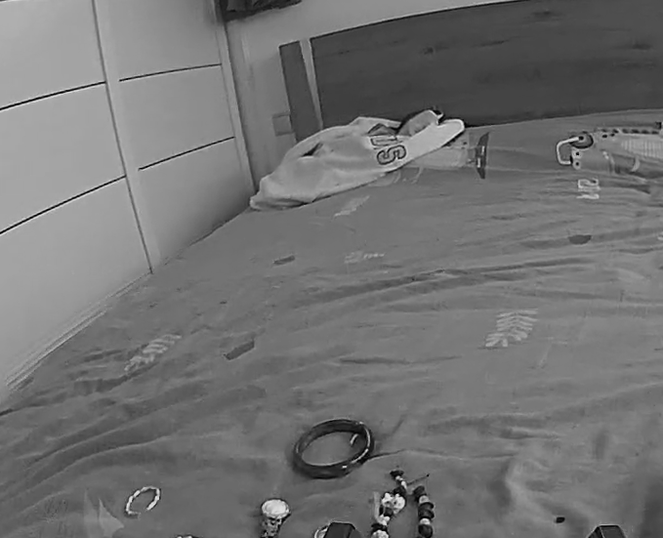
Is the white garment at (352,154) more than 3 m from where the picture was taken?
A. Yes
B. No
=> B
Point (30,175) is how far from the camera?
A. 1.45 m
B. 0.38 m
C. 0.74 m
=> A
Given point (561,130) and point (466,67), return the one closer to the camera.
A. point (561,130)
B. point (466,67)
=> A
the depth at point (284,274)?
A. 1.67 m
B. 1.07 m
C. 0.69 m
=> B
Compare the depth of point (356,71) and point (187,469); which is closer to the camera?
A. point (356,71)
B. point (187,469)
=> B
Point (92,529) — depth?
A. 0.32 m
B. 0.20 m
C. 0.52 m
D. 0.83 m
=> C
